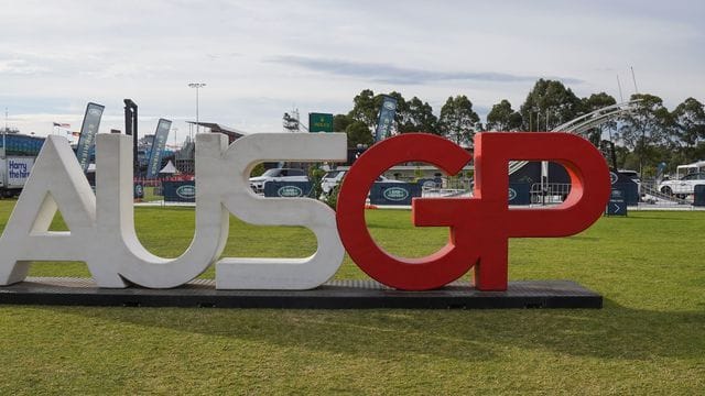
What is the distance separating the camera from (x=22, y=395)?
408 centimetres

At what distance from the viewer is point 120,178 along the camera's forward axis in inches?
277

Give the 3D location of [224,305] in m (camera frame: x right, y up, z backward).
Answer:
(-1.35, -1.13, -6.71)

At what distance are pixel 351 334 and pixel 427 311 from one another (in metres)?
1.19

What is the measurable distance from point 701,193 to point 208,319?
2650 cm

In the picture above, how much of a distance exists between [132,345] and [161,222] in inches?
502

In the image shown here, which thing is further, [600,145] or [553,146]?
[600,145]

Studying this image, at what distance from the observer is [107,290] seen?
273 inches

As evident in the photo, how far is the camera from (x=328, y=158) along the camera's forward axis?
6.95 m

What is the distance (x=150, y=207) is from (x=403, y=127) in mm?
45334

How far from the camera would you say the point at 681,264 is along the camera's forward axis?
389 inches

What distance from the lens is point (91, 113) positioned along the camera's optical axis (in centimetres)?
2722

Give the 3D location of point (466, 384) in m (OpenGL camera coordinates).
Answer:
(0.78, -1.27, -4.33)

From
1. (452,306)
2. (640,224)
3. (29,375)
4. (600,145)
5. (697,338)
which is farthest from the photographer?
(600,145)

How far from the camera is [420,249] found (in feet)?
39.6

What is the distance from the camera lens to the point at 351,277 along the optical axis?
28.8 feet

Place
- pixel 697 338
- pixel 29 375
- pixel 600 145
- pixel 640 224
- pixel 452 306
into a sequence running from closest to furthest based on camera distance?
pixel 29 375 → pixel 697 338 → pixel 452 306 → pixel 640 224 → pixel 600 145

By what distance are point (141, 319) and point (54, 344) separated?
1015 mm

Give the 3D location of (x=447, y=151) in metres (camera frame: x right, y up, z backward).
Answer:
(1.01, 0.50, -6.77)

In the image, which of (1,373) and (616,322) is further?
(616,322)

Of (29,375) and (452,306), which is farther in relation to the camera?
(452,306)

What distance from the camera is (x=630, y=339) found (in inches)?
216

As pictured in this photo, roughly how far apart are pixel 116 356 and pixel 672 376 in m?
4.12
